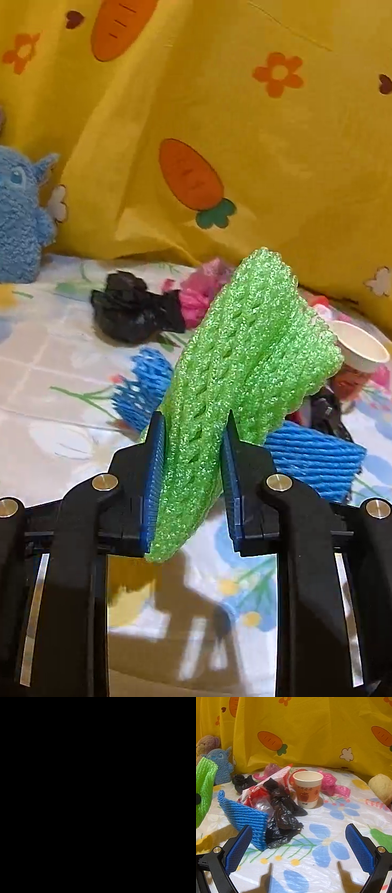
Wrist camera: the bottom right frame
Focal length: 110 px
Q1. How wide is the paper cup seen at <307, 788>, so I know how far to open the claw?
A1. 0.067 m

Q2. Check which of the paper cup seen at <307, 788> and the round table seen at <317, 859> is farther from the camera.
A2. the paper cup

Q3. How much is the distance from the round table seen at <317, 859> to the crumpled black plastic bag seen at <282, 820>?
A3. 0.095 m

